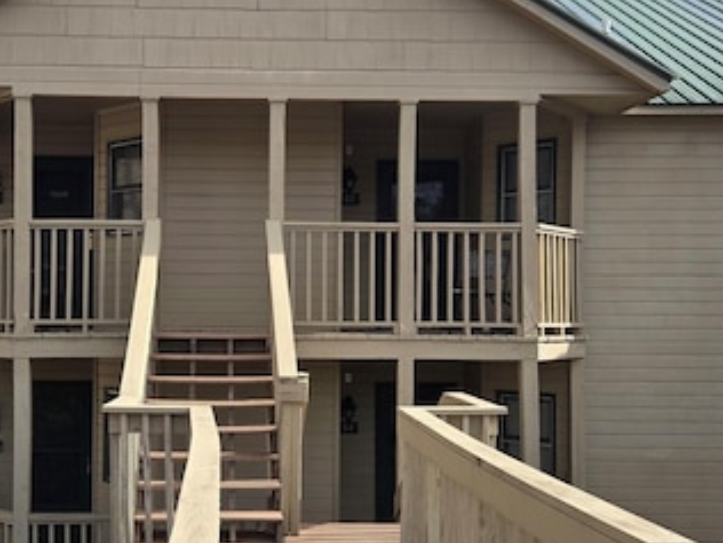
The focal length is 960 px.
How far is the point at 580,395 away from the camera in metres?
11.0

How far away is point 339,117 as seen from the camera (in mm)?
10901

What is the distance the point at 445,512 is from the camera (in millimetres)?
5051

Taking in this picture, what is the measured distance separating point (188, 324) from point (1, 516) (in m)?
2.91

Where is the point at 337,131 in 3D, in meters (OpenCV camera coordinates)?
(-0.29, -1.56, 10.91)

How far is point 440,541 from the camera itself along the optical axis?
17.0 feet

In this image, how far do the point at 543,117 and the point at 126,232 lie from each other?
498 cm

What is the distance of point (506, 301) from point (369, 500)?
2868 millimetres

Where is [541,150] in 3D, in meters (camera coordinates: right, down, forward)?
(2.09, -1.42, 11.80)

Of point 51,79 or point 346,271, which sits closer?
point 51,79

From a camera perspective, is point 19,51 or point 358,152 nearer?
point 19,51

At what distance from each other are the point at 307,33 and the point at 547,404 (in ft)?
17.2

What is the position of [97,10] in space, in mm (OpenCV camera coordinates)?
(-2664, -2633, 9537)

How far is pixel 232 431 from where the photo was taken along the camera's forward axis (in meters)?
8.16

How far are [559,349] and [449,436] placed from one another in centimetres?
552

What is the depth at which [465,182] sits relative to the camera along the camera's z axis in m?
12.6

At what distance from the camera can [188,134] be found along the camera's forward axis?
35.5ft

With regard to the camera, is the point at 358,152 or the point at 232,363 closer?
the point at 232,363

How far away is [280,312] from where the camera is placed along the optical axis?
8354 mm

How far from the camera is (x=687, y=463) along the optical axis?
11.1 metres

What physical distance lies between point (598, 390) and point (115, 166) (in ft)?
20.0
